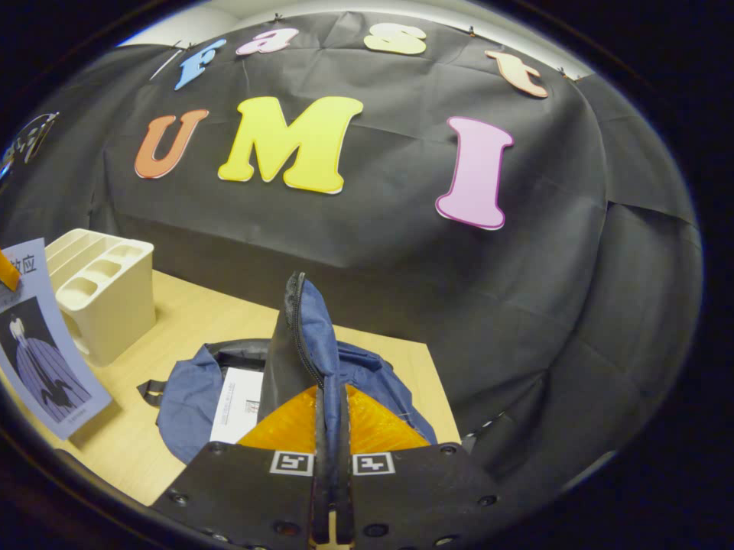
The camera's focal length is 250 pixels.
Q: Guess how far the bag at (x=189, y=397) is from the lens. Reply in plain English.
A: Maybe 0.247 m.
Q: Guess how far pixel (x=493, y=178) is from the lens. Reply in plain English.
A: Maybe 0.506 m.
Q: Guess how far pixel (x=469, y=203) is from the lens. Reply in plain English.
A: Maybe 0.529 m.
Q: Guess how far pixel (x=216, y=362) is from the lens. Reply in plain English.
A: Maybe 0.334 m.
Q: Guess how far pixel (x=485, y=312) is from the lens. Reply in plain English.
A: Maybe 0.599 m.
